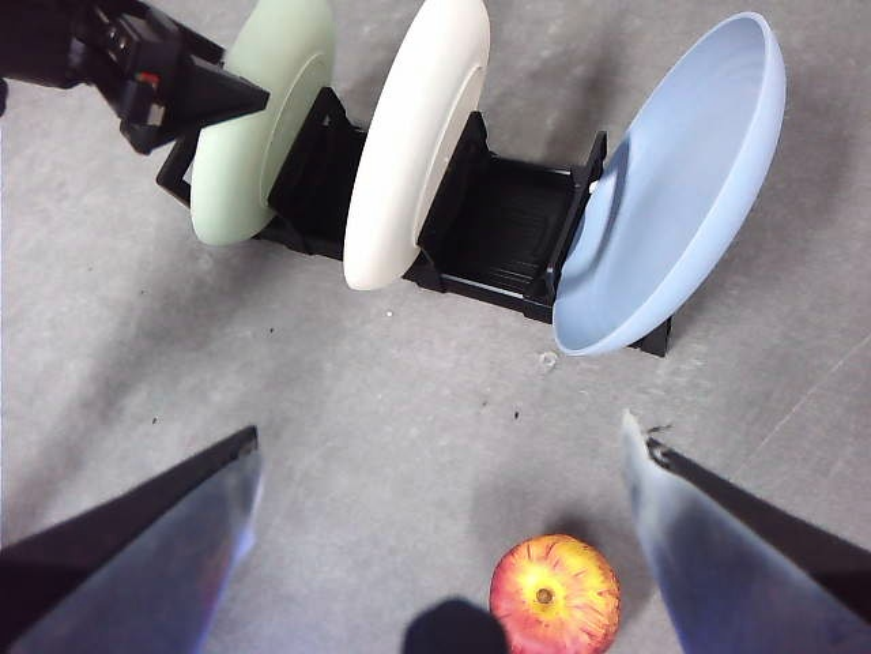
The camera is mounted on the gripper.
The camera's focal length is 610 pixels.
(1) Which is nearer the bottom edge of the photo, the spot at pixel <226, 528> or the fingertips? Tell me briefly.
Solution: The spot at pixel <226, 528> is closer to the bottom edge than the fingertips.
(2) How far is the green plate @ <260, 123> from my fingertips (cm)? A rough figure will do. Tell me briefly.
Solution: Distance is 33 cm.
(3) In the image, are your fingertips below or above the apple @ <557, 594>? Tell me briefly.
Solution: The fingertips appear above the apple @ <557, 594> in the image.
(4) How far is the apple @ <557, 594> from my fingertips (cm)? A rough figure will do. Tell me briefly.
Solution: It measures 23 cm.
